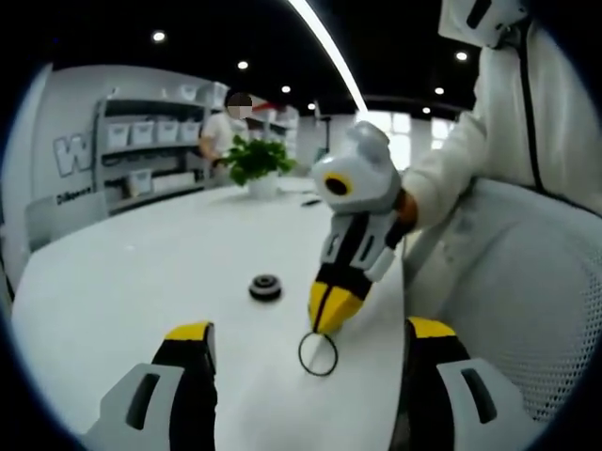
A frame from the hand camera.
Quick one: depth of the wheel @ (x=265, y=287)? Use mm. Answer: 245 millimeters
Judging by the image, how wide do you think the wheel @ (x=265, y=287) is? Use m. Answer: 0.043 meters
